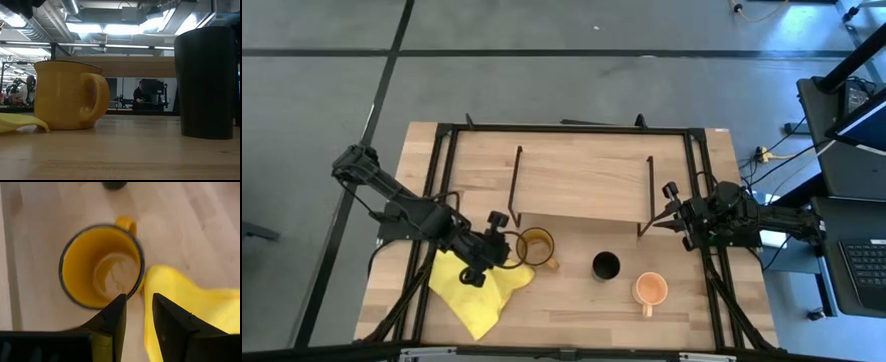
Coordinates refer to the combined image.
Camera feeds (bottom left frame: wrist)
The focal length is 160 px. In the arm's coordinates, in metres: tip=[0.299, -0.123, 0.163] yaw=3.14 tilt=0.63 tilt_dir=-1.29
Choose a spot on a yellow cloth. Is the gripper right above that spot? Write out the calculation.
Yellow cloth: at (204, 312)
Spot straight below the gripper: (152, 309)
Error right in the image ≈ 0.073 m
Error up in the image ≈ -0.006 m
Image right, in the arm's axes = (cos(yaw), sin(yaw)) = (cos(3.14), sin(3.14)) = (-1.000, 0.002)
Image up, in the arm's axes = (-sin(yaw), cos(yaw)) = (-0.002, -1.000)
Move = error right × image right + error up × image up = 0.073 × (-1.000, 0.002) + (-0.006) × (-0.002, -1.000) = (-0.073, 0.006) m
Goal = tip + move = (0.299, -0.123) + (-0.073, 0.006) = (0.226, -0.117) m
Distance to move = √((-0.073)² + 0.006²) = 0.073 m
Lined up (within 0.02 m)? 0.073 ≥ 0.02, so no
